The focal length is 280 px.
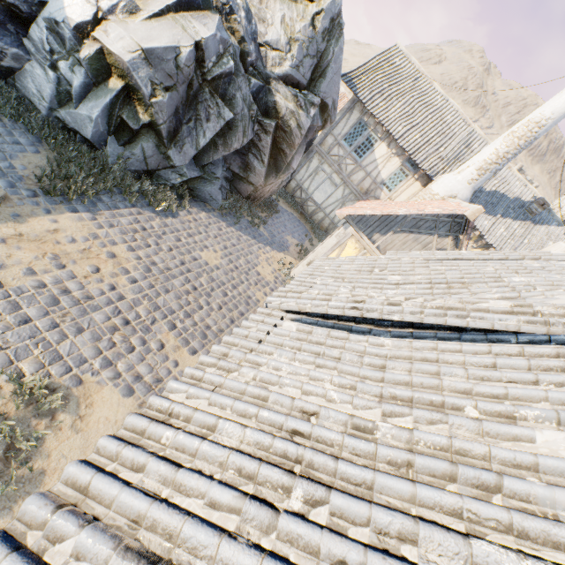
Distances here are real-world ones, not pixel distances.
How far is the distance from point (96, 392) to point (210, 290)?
358cm

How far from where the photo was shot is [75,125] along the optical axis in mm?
7113

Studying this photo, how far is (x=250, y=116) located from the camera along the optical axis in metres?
9.43

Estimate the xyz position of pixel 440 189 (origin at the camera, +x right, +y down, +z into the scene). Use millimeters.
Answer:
(6915, -4064, 12328)

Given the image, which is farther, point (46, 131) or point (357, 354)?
point (46, 131)

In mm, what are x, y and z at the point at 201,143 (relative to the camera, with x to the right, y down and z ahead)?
(-2453, -4222, 8578)

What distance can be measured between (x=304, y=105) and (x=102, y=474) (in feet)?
38.3

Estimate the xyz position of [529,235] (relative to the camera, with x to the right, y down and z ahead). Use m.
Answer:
(11.85, -2.27, 13.57)

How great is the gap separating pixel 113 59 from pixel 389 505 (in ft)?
32.1

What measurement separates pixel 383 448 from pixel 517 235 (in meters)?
16.1

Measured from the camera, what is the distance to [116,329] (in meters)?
5.22

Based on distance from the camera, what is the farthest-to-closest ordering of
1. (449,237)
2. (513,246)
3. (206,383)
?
(513,246)
(449,237)
(206,383)

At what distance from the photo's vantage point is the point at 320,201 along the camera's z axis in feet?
51.9

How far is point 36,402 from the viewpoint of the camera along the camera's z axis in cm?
389

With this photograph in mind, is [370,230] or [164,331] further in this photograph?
[370,230]

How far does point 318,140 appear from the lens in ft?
48.8

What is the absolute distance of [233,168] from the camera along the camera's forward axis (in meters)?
10.6

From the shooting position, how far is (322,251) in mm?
9961

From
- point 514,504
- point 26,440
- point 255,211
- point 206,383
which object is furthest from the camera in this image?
point 255,211

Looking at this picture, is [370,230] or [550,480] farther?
[370,230]

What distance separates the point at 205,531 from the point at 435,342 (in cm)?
232

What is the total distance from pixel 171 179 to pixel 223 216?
2127 mm

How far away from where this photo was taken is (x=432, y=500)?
1.38 m
